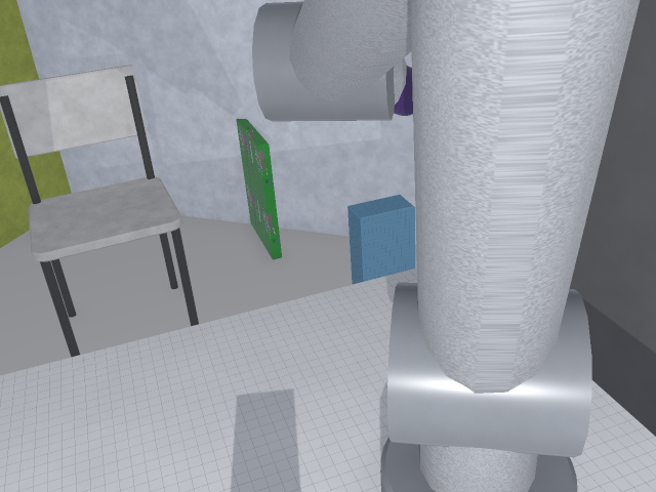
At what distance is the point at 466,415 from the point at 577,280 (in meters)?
0.567

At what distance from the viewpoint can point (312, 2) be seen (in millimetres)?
405

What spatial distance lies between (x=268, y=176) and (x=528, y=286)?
86.70 inches

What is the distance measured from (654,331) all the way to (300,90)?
51.8 centimetres

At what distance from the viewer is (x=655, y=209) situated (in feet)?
2.381

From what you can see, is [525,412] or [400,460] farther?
[400,460]

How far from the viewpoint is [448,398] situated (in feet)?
1.258

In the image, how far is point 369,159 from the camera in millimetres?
2560

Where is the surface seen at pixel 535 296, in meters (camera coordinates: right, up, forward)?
(0.101, -0.025, 0.315)

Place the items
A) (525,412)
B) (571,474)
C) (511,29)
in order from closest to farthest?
(511,29) → (525,412) → (571,474)

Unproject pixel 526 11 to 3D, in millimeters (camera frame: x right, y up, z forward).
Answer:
(63, 75, 206)

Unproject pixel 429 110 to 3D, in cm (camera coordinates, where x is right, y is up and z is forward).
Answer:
(4.1, 5.4, 25.9)

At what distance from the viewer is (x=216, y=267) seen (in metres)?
2.621

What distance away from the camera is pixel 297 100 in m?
0.573

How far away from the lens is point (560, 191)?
266 millimetres

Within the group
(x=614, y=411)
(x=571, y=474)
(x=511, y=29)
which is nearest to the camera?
(x=511, y=29)

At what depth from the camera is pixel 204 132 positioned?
2.787m

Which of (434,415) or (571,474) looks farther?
(571,474)

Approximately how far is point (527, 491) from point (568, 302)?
145mm

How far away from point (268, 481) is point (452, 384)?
0.210 m

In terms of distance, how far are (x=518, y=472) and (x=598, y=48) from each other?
0.302m

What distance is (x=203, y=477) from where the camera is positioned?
1.721 feet
